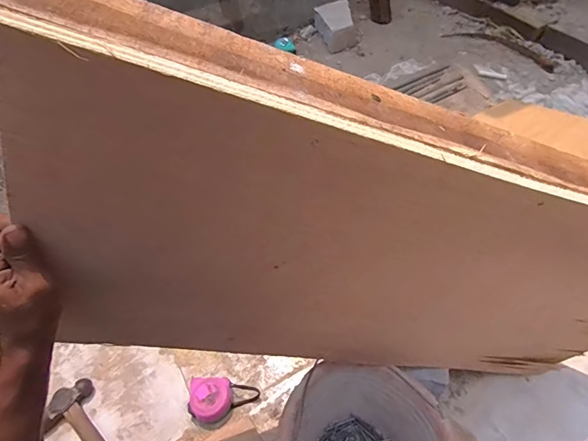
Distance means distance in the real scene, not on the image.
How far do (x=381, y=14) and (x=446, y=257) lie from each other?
1.669 metres

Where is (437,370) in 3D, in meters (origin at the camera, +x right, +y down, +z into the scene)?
(0.247, 0.258, 0.730)

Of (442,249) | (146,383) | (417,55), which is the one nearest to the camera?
(442,249)

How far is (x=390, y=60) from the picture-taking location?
160.5 cm

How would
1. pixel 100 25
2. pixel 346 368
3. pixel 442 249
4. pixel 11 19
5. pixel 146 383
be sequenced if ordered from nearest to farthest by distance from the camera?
pixel 11 19, pixel 100 25, pixel 442 249, pixel 346 368, pixel 146 383

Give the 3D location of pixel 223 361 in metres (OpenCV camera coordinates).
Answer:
(-0.149, 0.297, 0.877)

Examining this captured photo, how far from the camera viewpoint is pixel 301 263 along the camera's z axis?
41.0 cm

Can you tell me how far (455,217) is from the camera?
37.4 cm

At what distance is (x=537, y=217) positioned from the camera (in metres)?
0.390

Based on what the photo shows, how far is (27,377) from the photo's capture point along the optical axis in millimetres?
356

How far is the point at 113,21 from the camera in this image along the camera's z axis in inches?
9.36

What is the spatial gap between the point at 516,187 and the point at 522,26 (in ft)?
5.276

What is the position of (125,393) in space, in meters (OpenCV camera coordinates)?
(-0.344, 0.352, 0.845)

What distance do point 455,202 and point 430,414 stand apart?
0.421m

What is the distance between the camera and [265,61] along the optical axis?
0.285 m

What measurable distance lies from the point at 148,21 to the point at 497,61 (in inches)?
62.91

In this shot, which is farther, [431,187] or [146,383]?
[146,383]

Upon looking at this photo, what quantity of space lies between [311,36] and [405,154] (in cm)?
162.8

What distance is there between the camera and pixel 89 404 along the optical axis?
2.718ft

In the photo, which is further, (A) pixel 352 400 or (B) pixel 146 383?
(B) pixel 146 383

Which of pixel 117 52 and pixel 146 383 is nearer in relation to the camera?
pixel 117 52

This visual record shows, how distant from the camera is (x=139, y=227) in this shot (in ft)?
1.111

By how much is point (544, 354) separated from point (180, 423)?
67.0 cm
